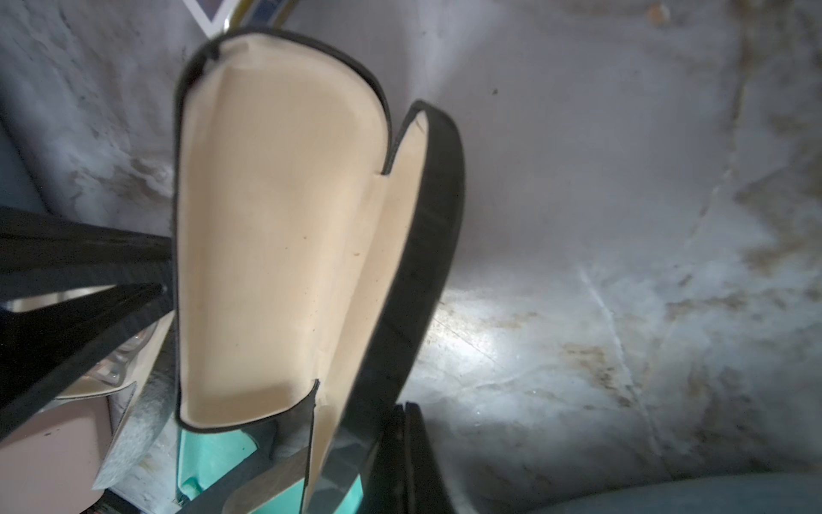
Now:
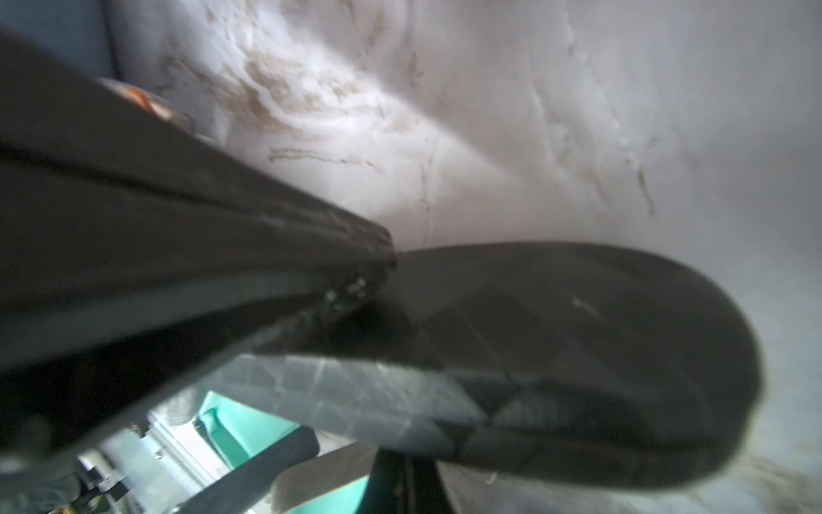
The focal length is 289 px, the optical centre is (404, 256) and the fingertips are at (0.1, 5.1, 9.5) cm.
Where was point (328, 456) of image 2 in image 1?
[272, 468]
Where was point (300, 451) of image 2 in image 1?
[250, 473]
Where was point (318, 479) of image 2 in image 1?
[262, 490]
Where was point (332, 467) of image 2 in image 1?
[275, 477]
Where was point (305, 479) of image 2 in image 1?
[250, 493]
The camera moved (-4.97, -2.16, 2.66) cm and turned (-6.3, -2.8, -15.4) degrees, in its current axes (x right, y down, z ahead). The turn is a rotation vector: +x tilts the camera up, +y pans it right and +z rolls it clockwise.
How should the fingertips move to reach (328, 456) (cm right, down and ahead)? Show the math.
In image 1: (272, 468)
Lens distortion: small
Without the rotation = (272, 468) rotated by (6.3, 2.8, 15.4) degrees = (253, 383)
Disparity in x = 253 - 328 = -75 px
Pixels from centre = 253 - 404 = -151 px
Depth = (focal length * move right - pixels from centre * move ahead) / disparity = (289 * (-4.97) - (-151) * 2.66) / (-75) = (-1436.33 - (-401.66)) / (-75) = -1034.67 / (-75) = 13.8 cm
Right of the camera: about -3.7 cm
Down from the camera: about 8.9 cm
Offset = (right, down, depth) - fingertips = (-3.7, 8.9, 13.8) - (0.1, 5.1, 9.5) = (-3.8, 3.8, 4.3) cm
Between the fingers? no
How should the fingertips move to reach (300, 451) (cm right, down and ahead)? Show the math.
In image 1: (250, 473)
Lens distortion: small
Without the rotation = (250, 473) rotated by (6.3, 2.8, 15.4) degrees = (233, 381)
Disparity in y = 381 - 451 = -70 px
Pixels from centre = 381 - 256 = 125 px
Depth = (focal length * move down - pixels from centre * move ahead) / disparity = (289 * (-2.16) - 125 * 2.66) / (-70) = (-624.24 - 332.5) / (-70) = -956.74 / (-70) = 13.7 cm
Right of the camera: about -4.9 cm
Down from the camera: about 8.6 cm
Offset = (right, down, depth) - fingertips = (-4.9, 8.6, 13.7) - (0.1, 5.1, 9.5) = (-5.0, 3.5, 4.2) cm
Between the fingers? no
